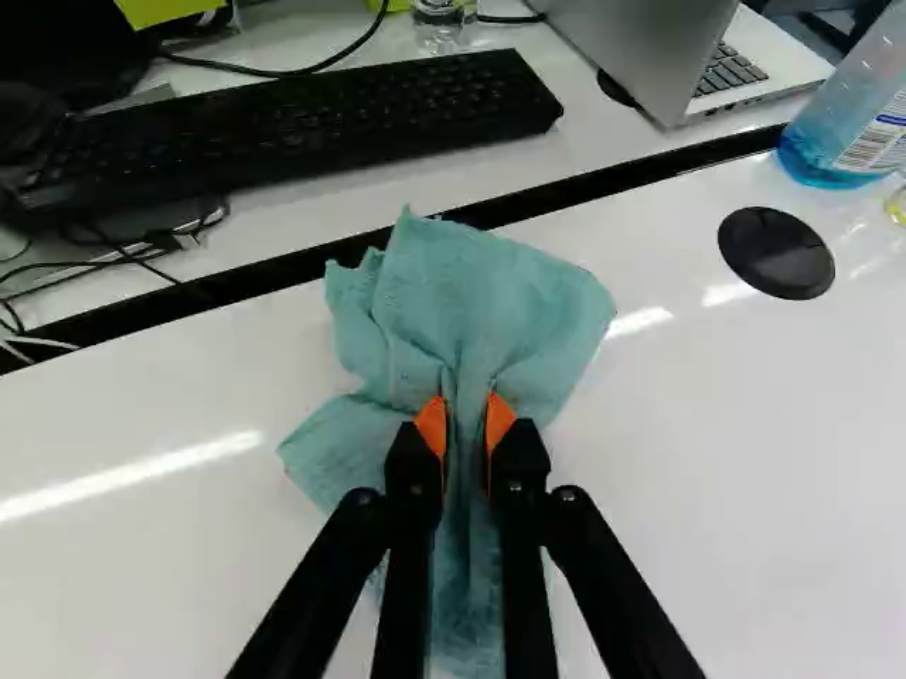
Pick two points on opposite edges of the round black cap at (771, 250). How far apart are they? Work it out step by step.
Physical span ≈ 9.3 cm
Edges: (720, 225), (832, 281)
Span in pixels = √((832 − 720)² + (281 − 225)²) = 125 px
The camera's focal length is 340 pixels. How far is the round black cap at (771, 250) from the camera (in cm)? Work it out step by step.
Depth = focal length × physical span / span in pixels = 340 × 9.3 / 125 = 25.3 cm
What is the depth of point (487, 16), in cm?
36.6
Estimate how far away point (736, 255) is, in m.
0.26
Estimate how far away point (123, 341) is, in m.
0.23
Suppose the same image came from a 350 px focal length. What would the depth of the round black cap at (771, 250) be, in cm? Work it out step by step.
Depth = focal length × physical span / span in pixels = 350 × 9.3 / 125 = 26.0 cm
